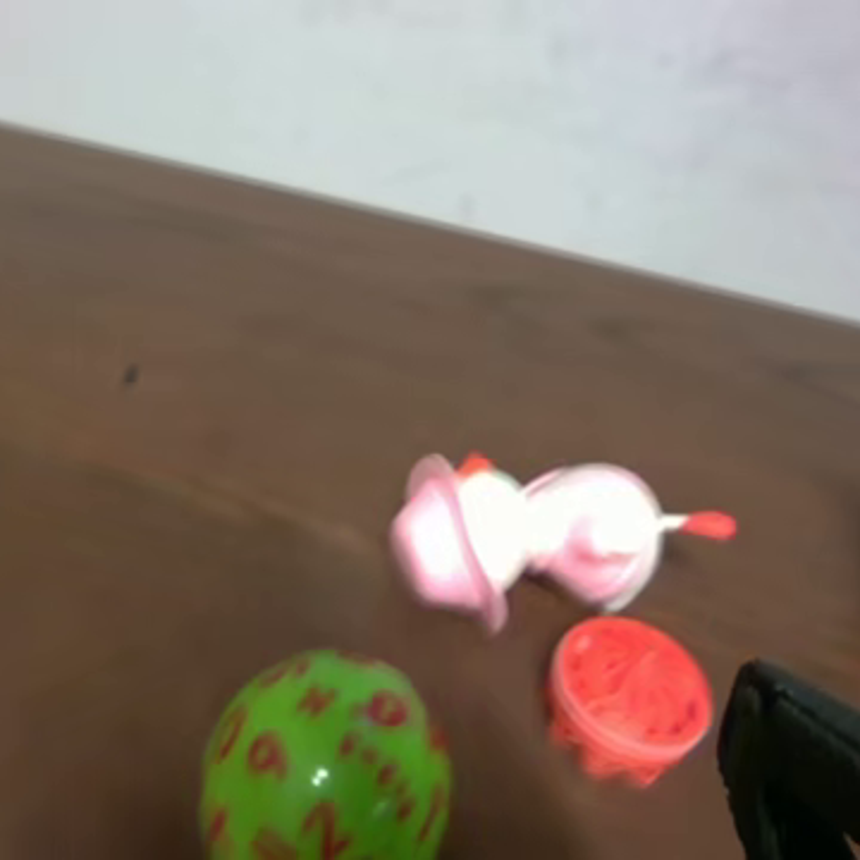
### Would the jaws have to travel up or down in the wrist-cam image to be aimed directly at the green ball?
Down.

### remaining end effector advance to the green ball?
5.6 centimeters.

